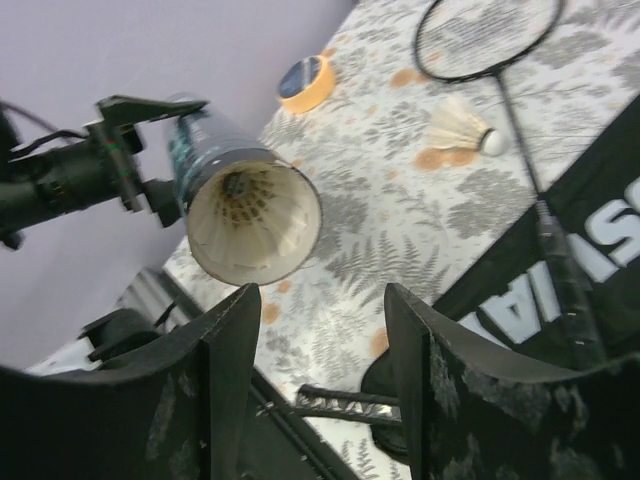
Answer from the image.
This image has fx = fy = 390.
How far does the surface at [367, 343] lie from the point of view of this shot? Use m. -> 0.416 m.
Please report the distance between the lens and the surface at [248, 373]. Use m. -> 0.131 m.
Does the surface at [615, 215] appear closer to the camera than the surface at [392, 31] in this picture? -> Yes.
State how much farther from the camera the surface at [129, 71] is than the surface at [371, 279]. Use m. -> 0.173 m.
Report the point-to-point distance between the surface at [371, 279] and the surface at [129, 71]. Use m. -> 0.517 m.
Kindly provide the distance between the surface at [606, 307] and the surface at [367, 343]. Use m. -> 0.216 m.
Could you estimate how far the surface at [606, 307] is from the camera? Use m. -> 0.308 m.
